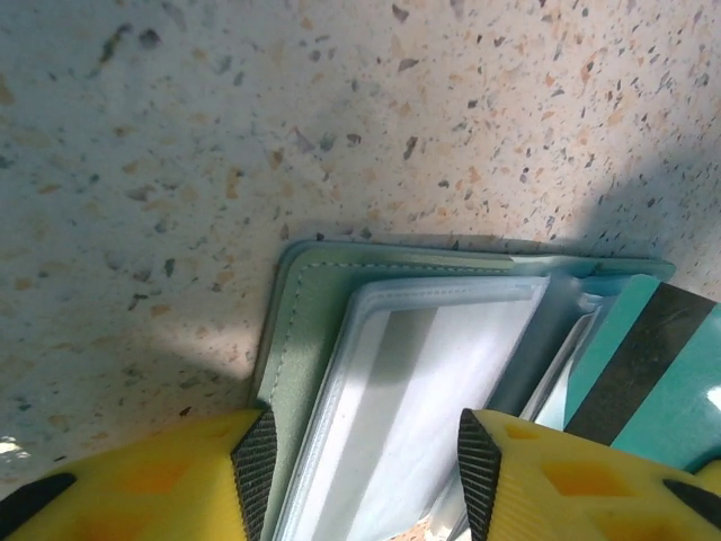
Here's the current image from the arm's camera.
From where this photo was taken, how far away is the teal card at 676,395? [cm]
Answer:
The teal card at 676,395 sits about 11.3 centimetres away.
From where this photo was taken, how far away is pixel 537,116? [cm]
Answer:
Maybe 9.3 centimetres.
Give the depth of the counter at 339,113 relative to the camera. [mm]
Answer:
About 69 millimetres.
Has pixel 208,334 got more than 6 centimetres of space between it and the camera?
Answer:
yep
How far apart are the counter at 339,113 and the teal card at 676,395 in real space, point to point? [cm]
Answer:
About 11.2 centimetres, straight-line.
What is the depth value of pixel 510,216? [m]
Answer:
About 0.105 metres from the camera.
